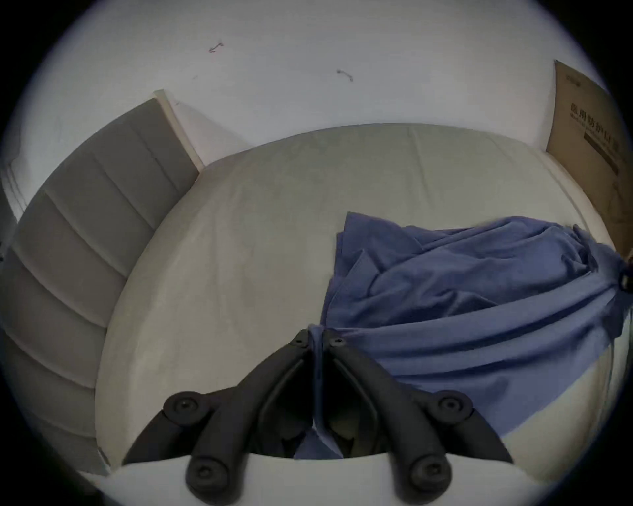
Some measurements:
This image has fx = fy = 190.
i need the depth for the surface at <440, 156>
(A) 0.288 m (B) 0.081 m (C) 0.152 m
(A)
Which is closest to the camera between the surface at <204, 131> and the surface at <219, 158>?
(A) the surface at <204, 131> (B) the surface at <219, 158>
(A)
The surface at <226, 207> and the surface at <297, 271>: which one is nearer to the camera?
(A) the surface at <226, 207> (B) the surface at <297, 271>
(B)
How far is the surface at <204, 131> to the surface at <440, 156>?
(A) 0.720 m (B) 1.129 m
(A)
